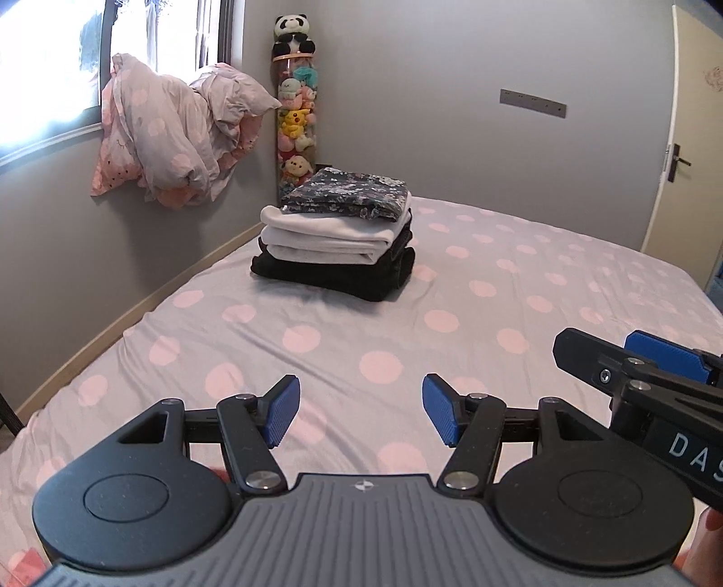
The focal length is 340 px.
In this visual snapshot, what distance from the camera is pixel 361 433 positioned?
44.3cm

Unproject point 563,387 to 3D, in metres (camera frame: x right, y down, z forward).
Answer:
(0.366, 0.161, 0.522)

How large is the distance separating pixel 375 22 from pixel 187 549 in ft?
7.837

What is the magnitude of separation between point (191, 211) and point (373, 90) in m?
1.341

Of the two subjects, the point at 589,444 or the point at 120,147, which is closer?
the point at 589,444

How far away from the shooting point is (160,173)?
101.0cm

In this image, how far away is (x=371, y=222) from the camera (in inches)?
24.39

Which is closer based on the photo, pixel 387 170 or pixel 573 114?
pixel 573 114

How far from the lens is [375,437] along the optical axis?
1.441 ft

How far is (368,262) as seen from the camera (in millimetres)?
633

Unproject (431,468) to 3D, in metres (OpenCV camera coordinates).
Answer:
(0.089, 0.223, 0.397)

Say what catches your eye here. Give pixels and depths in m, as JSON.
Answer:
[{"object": "floral garment", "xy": [348, 195], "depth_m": 0.628}, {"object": "polka-dot bed", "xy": [497, 289], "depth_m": 0.784}]

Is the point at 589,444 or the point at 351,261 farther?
the point at 351,261

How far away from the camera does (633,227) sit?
1626 millimetres

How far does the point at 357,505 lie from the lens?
54 mm

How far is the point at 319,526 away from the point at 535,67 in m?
2.244

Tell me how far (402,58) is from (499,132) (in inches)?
29.98

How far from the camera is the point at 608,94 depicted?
1.323 meters
